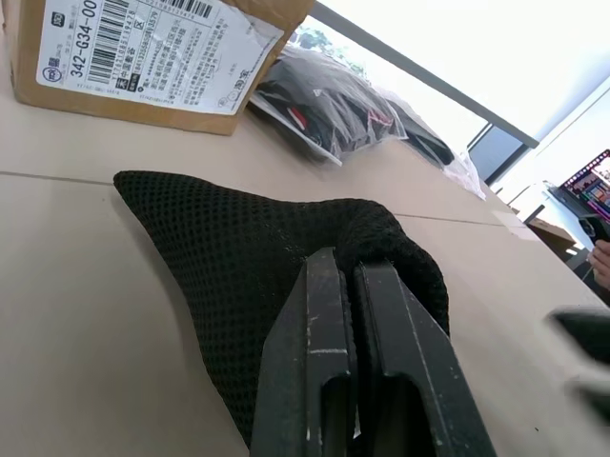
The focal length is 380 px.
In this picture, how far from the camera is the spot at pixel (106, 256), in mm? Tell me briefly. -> Close to 158 millimetres.
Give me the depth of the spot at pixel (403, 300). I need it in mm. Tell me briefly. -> Its depth is about 69 millimetres.
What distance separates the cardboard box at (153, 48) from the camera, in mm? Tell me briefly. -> Close to 201 millimetres.
